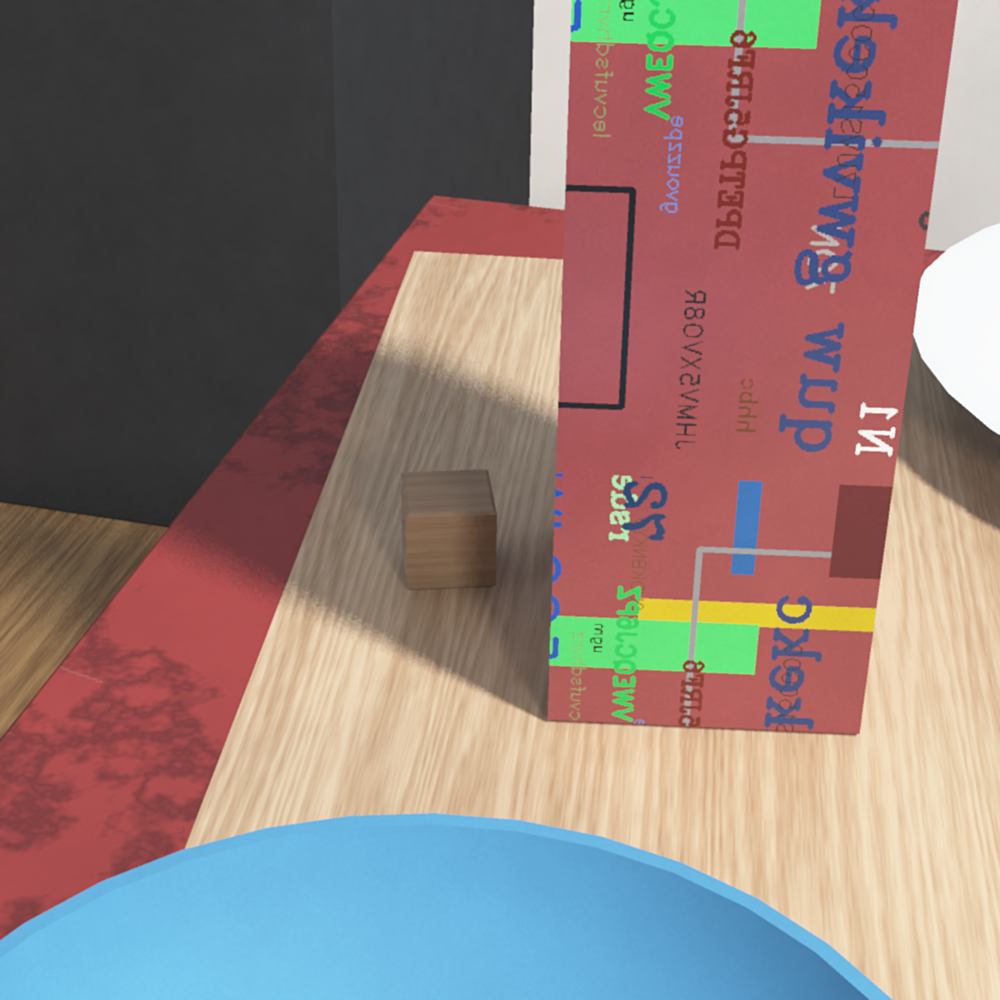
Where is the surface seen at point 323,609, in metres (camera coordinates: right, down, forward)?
(-0.041, 0.026, 0.450)

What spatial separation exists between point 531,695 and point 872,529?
86mm

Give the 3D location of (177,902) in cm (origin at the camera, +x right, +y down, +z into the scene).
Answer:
(-5.3, 6.6, 31.6)

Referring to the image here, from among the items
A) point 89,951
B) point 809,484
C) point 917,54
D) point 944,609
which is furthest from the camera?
point 944,609

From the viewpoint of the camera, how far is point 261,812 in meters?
0.386

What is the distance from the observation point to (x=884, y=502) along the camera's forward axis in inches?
15.01

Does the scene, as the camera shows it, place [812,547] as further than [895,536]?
No

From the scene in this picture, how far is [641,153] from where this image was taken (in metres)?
0.348

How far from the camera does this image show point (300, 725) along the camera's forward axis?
411 mm

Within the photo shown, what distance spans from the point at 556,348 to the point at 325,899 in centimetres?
27.8

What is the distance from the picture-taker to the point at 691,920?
31.4 cm

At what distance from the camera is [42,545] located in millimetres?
1727

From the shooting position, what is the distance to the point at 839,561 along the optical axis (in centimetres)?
38.9

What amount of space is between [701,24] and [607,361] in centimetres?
6.7

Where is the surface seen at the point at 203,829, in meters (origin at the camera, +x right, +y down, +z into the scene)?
(-0.059, 0.065, 0.381)

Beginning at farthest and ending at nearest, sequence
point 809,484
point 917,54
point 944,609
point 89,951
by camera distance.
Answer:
point 944,609, point 809,484, point 917,54, point 89,951

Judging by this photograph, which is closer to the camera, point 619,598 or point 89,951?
point 89,951

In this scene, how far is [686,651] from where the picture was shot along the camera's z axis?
1.318 ft

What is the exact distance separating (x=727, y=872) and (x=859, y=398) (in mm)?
95

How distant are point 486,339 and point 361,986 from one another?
28.8 cm

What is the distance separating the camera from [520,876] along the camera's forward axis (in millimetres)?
325

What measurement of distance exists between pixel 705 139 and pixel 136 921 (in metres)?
0.168

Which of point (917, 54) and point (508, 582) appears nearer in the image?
point (917, 54)
